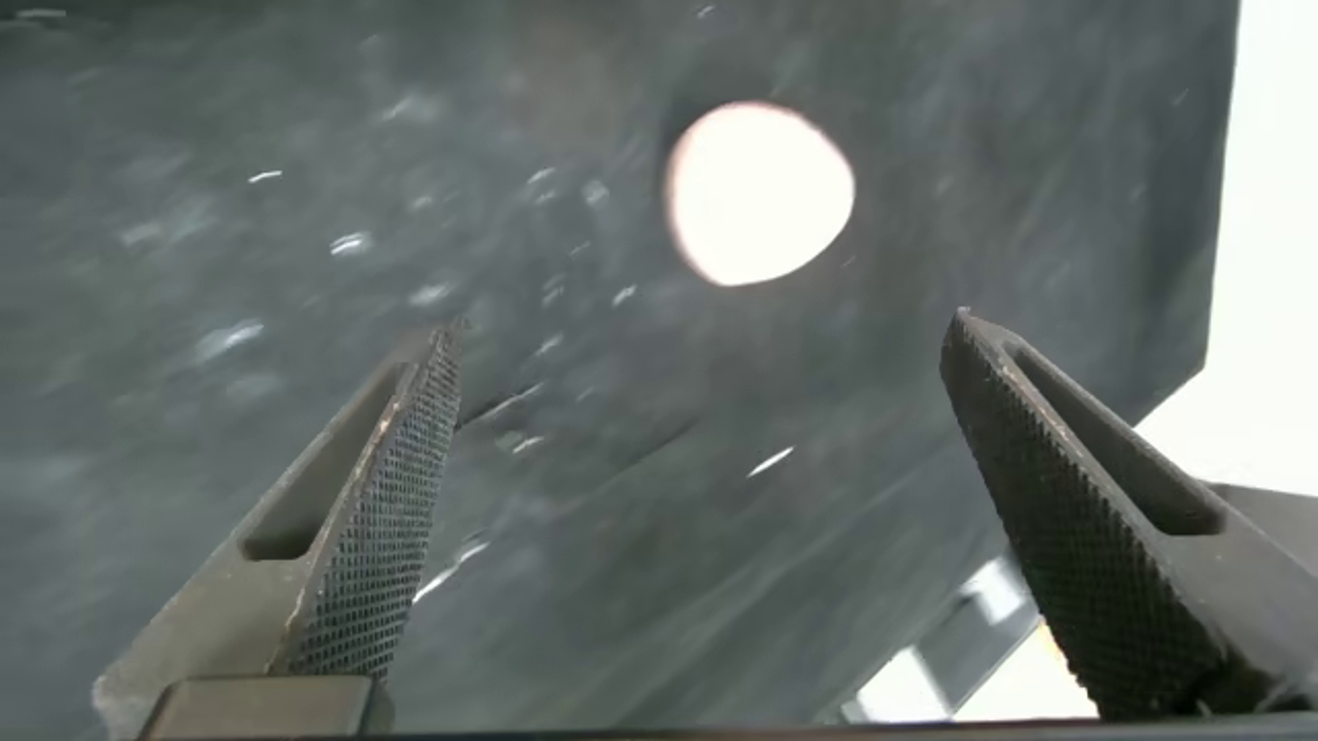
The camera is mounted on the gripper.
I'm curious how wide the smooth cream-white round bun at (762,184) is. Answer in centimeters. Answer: about 7 centimeters
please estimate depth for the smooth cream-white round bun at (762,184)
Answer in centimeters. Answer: about 25 centimeters
